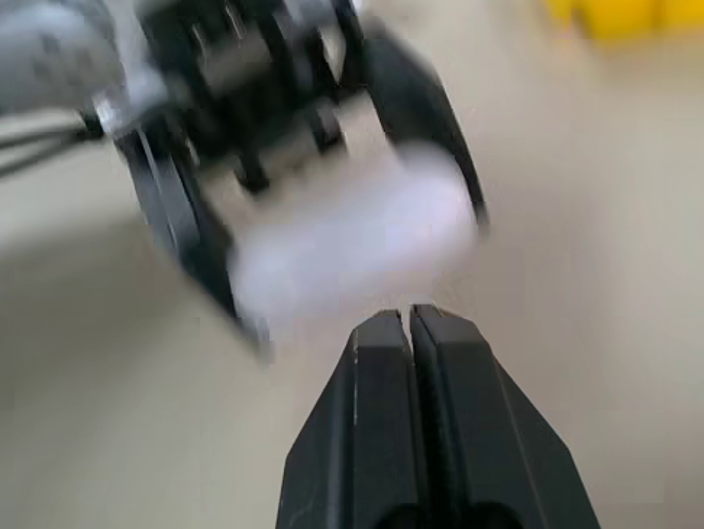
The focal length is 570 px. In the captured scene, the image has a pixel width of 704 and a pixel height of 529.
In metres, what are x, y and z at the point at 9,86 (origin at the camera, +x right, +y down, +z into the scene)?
(-0.140, -0.073, 0.241)

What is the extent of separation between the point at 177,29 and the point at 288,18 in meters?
0.030

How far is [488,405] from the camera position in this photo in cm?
6.8

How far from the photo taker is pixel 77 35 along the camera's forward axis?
225 millimetres

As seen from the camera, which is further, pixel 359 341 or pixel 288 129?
pixel 288 129

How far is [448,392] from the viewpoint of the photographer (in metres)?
0.068

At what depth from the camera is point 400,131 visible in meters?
0.156

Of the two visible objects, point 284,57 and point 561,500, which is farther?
point 284,57

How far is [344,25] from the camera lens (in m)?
0.164

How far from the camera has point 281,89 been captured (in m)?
0.170

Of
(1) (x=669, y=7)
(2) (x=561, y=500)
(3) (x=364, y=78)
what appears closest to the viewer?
(2) (x=561, y=500)

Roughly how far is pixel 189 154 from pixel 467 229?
0.273 feet

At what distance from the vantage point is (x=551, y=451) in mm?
64

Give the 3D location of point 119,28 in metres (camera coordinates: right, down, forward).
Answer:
(-0.068, -0.069, 0.172)

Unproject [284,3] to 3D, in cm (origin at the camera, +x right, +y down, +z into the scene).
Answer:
(-1.8, -7.0, 15.9)

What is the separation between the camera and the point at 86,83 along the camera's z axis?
242 mm

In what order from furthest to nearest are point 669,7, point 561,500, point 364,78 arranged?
point 669,7, point 364,78, point 561,500

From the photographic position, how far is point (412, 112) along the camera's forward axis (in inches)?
6.17

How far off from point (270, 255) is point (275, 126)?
2.39 inches

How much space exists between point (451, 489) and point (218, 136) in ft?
0.447

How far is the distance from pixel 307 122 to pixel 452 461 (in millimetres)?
136

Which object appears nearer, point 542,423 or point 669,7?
point 542,423
